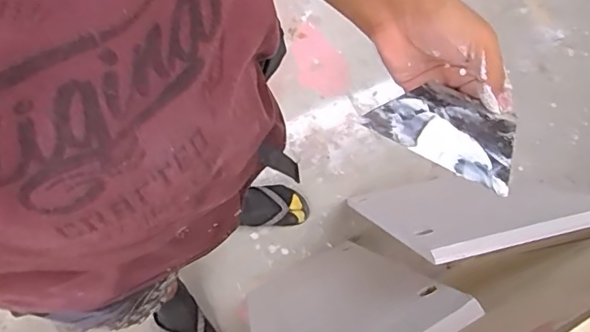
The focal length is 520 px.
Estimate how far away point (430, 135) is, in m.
0.37
